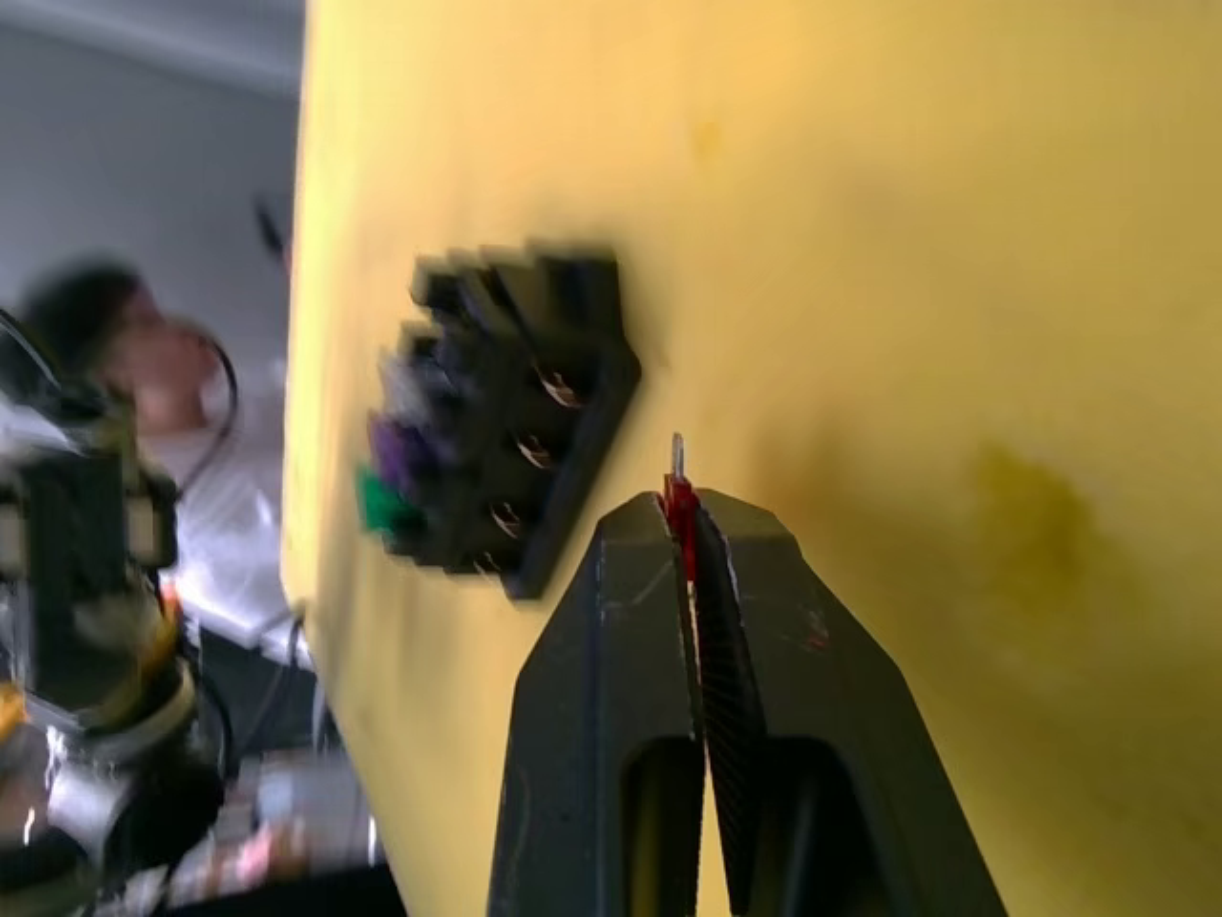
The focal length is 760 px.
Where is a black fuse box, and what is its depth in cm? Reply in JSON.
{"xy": [524, 367], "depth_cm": 15.0}
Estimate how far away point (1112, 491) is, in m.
0.075
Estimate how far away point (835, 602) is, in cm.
7.3
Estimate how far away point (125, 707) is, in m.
0.349
